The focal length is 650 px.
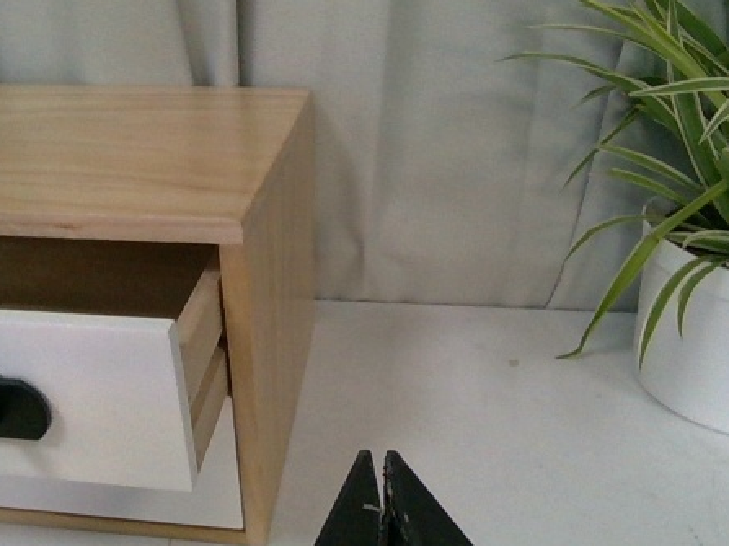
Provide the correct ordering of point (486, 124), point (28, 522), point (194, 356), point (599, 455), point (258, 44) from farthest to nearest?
point (486, 124) → point (258, 44) → point (599, 455) → point (28, 522) → point (194, 356)

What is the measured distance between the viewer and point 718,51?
0.478 metres

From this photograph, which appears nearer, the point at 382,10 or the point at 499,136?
the point at 382,10

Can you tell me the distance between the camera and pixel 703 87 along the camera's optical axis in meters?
0.318

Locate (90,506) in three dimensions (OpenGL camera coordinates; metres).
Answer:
(-0.162, -0.138, -0.364)

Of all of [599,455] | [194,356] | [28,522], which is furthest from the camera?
[599,455]

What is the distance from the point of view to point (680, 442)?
478 millimetres

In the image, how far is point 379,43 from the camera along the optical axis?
49.7 cm

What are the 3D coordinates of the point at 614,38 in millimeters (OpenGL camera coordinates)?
(179, 169, -496)

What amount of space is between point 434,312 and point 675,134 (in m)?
0.250

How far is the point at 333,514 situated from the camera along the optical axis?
0.263ft

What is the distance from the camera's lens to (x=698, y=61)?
451 mm

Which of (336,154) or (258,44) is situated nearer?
(258,44)

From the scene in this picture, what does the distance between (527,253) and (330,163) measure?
0.640ft

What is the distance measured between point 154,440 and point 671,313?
0.359 metres

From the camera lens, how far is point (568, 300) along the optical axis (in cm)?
62.4

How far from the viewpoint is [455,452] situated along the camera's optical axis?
0.457m

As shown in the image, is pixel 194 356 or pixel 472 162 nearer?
pixel 194 356

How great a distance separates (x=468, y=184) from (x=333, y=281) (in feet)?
0.501

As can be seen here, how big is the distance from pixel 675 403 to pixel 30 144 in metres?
0.480

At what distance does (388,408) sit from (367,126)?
0.224 metres

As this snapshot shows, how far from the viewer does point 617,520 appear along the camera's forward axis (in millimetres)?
410

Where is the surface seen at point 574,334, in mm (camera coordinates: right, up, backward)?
(188, -56, -596)
